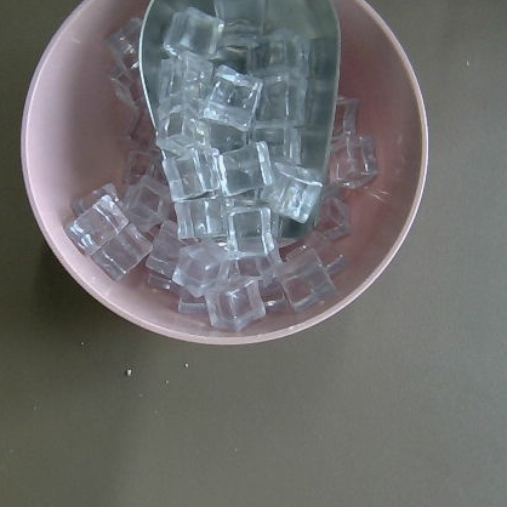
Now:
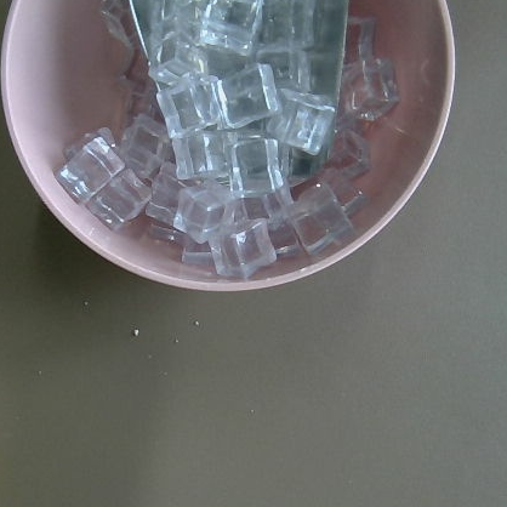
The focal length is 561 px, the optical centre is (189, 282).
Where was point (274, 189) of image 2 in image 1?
[266, 253]
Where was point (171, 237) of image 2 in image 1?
[167, 286]
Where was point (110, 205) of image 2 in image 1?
[112, 256]
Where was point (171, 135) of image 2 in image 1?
[174, 199]
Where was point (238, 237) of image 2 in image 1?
[232, 294]
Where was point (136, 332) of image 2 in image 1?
[129, 372]
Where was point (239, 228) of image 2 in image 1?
[233, 286]
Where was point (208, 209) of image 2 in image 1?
[206, 268]
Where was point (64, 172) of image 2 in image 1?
[74, 227]
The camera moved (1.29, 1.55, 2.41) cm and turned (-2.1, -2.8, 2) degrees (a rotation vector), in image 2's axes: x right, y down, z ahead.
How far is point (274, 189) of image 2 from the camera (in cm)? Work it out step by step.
Same point in image 1: (266, 253)
Lens distortion: small
Corrected for the turn = (266, 253) rotated by (2.1, 2.8, -2) degrees = (293, 229)
Disparity in y = 229 − 189 = 40 px
Pixels from centre = 229 − 282 = -53 px
Depth = (focal length × move down − pixels from centre × move ahead) ÷ disparity = (561 × 1.55 − (-53) × 2.41) ÷ 40 = (869.55 − (-127.73)) ÷ 40 = 997.28 ÷ 40 = 24.9 cm
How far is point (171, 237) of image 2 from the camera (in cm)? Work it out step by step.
Same point in image 1: (167, 286)
Lens distortion: small
Corrected for the turn = (167, 286) rotated by (2.1, 2.8, -2) degrees = (194, 266)
Disparity in y = 266 − 237 = 29 px
Pixels from centre = 266 − 282 = -16 px
Depth = (focal length × move down − pixels from centre × move ahead) ÷ disparity = (561 × 1.55 − (-16) × 2.41) ÷ 29 = (869.55 − (-38.56)) ÷ 29 = 908.11 ÷ 29 = 31.3 cm
